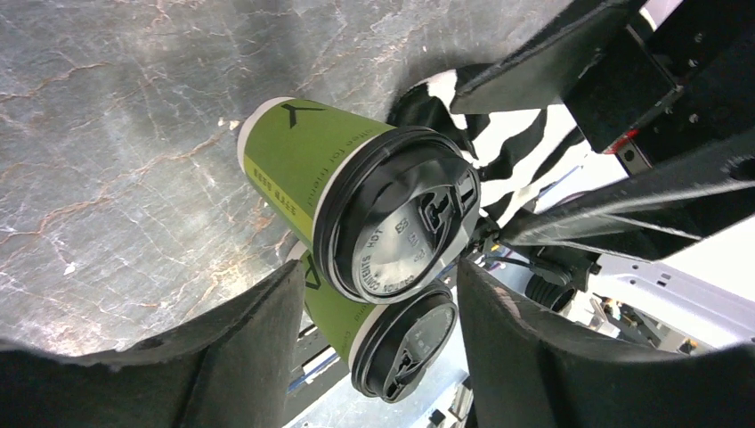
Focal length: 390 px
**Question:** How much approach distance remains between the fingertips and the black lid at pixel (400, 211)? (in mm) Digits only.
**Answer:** 22

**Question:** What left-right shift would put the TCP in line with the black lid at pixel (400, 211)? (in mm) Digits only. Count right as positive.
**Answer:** 9

